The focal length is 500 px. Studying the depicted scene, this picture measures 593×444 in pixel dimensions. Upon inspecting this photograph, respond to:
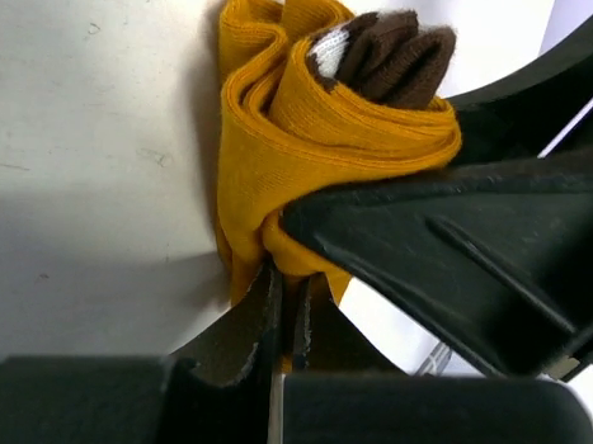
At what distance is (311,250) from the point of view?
127 mm

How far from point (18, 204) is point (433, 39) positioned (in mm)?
92

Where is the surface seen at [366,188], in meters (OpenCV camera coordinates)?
(0.017, -0.008, 0.118)

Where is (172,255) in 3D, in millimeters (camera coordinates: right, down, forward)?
(-32, 9, 131)

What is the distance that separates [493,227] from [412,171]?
0.081ft

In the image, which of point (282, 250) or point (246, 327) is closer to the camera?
point (246, 327)

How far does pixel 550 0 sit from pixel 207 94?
0.628m

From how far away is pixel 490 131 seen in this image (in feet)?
0.515

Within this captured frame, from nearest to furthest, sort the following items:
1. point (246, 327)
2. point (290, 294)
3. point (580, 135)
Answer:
point (246, 327) → point (290, 294) → point (580, 135)

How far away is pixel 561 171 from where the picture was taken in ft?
0.368

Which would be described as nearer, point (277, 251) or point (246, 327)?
point (246, 327)

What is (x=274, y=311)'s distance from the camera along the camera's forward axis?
0.103 m

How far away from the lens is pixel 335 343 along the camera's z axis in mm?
86

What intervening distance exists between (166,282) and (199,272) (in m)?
0.013

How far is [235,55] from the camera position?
118mm

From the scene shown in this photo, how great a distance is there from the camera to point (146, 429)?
0.035 meters

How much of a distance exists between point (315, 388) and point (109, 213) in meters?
0.087

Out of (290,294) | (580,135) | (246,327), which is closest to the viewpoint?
(246,327)

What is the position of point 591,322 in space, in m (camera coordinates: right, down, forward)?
(0.076, 0.026, 0.125)

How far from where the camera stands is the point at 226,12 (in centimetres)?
11.5

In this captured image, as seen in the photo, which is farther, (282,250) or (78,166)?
(282,250)

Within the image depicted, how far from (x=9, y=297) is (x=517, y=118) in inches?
5.78

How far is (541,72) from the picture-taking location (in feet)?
0.507
